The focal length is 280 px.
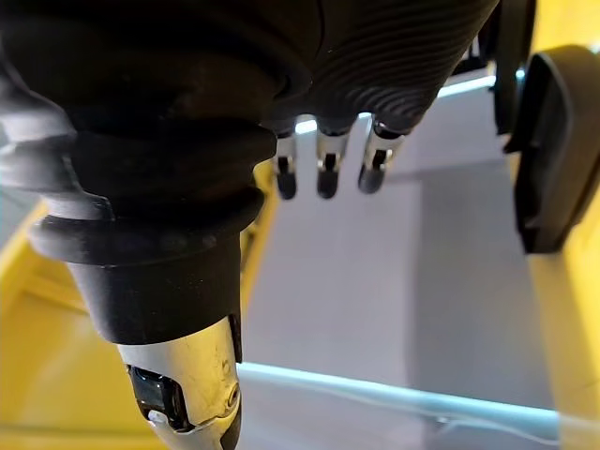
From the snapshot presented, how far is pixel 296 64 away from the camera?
0.060 metres

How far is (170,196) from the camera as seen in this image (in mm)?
57

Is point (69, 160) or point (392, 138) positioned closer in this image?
point (69, 160)

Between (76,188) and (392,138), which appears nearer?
(76,188)

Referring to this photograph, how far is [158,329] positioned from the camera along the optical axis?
0.074m

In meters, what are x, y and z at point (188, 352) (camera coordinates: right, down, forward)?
(-0.029, 0.033, 0.080)

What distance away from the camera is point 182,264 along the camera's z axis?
6.6 cm

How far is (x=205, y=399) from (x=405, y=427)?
84.5 cm

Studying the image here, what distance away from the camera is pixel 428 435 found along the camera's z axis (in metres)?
0.703

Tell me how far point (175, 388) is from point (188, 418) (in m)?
0.013

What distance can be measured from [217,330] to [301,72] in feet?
0.233

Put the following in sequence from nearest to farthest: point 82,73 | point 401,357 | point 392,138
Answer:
point 82,73 < point 392,138 < point 401,357

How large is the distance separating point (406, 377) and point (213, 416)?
0.835 meters

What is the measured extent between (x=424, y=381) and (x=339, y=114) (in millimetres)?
855

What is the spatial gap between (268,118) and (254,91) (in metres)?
0.020

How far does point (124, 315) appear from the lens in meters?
0.070

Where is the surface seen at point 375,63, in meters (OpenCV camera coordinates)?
(0.023, -0.049, 0.079)

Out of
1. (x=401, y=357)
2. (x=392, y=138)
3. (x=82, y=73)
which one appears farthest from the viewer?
(x=401, y=357)

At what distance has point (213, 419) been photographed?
3.63 inches

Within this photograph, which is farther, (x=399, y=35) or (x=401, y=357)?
(x=401, y=357)

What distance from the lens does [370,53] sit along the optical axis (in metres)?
0.076

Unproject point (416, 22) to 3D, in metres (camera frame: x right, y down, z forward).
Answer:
(0.031, -0.053, 0.070)

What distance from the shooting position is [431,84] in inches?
3.47
